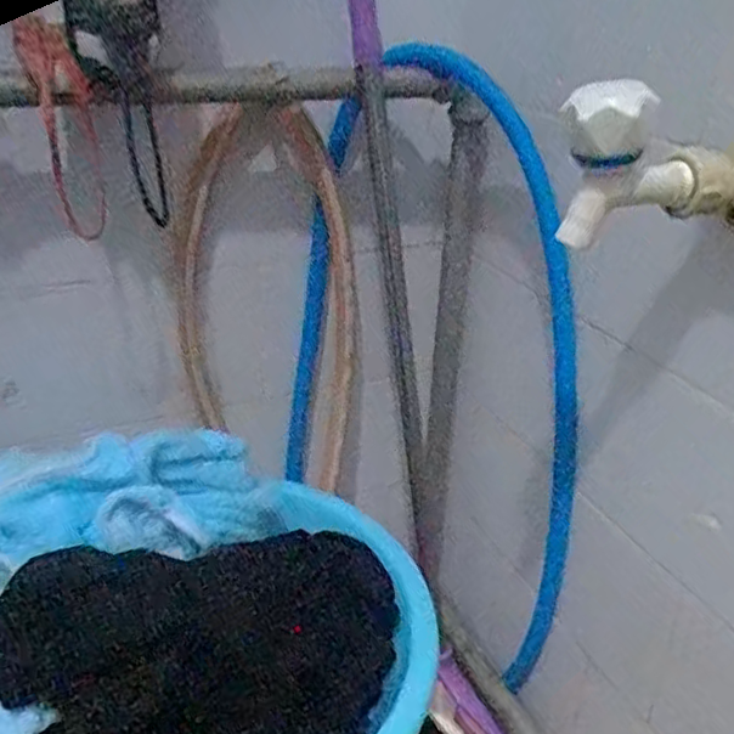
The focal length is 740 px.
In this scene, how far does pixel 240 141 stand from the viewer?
0.666m

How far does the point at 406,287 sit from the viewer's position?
0.721 meters

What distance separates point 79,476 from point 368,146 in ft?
1.170

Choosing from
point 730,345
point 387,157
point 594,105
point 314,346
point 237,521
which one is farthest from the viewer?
point 314,346

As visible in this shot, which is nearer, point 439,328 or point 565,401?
point 565,401

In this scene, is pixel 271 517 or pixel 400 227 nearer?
pixel 271 517

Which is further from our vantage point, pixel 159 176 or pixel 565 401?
pixel 565 401

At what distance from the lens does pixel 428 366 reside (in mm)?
765

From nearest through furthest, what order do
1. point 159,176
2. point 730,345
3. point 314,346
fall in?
point 730,345 < point 159,176 < point 314,346

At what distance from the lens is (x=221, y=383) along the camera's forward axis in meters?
0.766

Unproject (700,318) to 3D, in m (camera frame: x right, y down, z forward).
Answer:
(0.221, -0.032, 0.489)

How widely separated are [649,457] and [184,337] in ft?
1.353

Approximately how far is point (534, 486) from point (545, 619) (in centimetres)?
12.7

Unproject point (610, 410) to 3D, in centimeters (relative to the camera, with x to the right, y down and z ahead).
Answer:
(19.3, 3.4, 58.5)

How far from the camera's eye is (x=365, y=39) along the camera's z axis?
0.575 meters

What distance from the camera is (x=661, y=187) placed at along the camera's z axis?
1.299ft

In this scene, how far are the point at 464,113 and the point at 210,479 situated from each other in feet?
1.247

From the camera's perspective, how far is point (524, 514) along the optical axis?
752 millimetres

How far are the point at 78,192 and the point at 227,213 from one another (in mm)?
300

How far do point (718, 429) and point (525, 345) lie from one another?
9.97 inches

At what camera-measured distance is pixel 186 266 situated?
62.2 cm

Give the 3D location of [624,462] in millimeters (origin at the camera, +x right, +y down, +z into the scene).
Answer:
(206, 76, 591)

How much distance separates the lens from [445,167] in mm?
674
